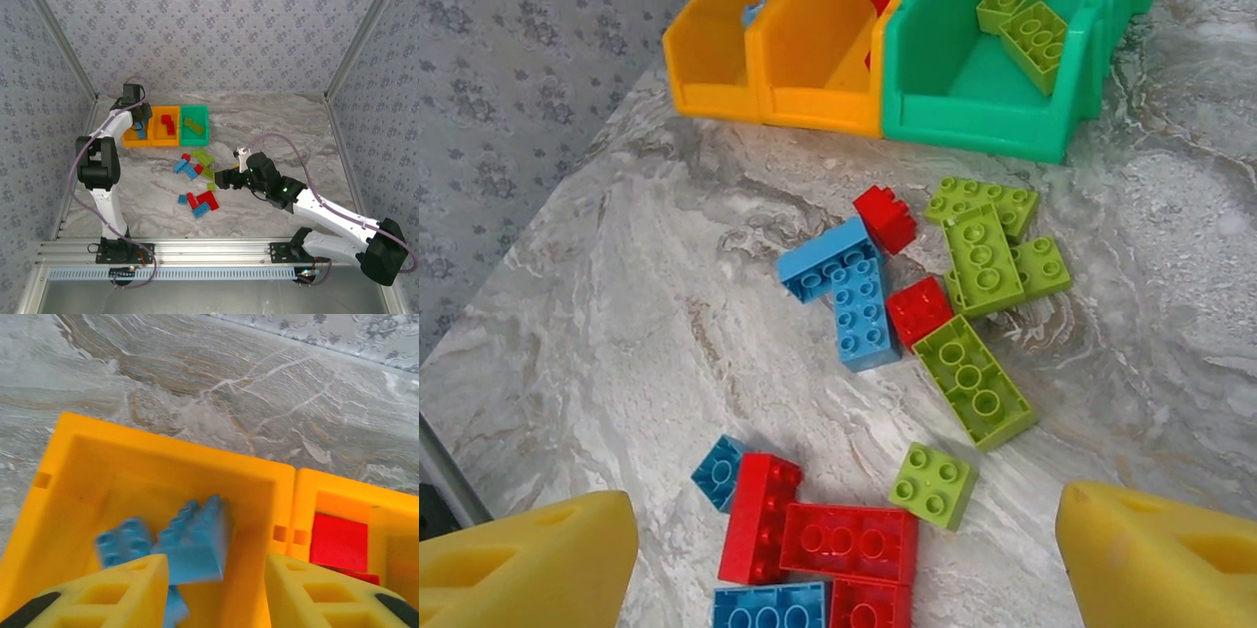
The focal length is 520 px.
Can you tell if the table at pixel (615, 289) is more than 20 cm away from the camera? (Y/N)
Y.
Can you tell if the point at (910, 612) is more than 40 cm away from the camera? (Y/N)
N.
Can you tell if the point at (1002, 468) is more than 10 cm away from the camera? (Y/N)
Y.
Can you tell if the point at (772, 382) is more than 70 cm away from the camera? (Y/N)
N.
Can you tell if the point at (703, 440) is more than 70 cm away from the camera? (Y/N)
N.
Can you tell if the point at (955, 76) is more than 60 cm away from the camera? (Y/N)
N.
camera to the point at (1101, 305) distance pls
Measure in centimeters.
Roughly 26.5 cm.
